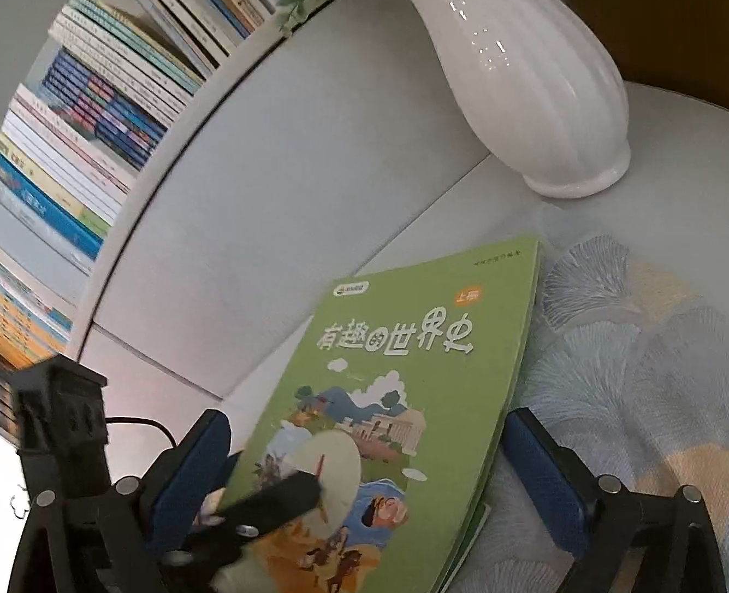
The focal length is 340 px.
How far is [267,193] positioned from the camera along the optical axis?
23.0 cm

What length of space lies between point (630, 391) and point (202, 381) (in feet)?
1.142

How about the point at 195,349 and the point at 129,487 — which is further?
the point at 195,349

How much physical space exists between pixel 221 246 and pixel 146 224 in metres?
0.069

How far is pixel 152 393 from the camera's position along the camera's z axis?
31.0cm

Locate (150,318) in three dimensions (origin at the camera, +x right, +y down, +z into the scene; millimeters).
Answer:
(-197, 18, 265)

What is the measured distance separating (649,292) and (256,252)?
0.258 m

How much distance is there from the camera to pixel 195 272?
25.0 centimetres

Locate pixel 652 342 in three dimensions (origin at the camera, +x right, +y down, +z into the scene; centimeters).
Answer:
(12.3, 1.7, 10.4)

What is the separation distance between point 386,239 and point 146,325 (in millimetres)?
232

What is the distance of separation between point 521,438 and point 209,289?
0.249 metres

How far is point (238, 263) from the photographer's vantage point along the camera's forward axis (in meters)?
0.254

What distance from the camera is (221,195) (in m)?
0.224

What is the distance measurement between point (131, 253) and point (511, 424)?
0.294m

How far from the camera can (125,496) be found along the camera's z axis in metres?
0.057

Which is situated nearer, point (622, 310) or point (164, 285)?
point (622, 310)

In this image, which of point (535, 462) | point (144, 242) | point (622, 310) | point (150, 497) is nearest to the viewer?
point (150, 497)

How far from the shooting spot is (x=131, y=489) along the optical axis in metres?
0.061

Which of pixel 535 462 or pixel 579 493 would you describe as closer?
pixel 579 493

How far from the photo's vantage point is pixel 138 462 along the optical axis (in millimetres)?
383

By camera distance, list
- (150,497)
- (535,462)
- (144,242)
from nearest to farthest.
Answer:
(150,497), (535,462), (144,242)

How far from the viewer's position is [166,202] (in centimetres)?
22.0

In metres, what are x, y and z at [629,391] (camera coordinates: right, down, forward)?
(0.106, 0.036, 0.099)
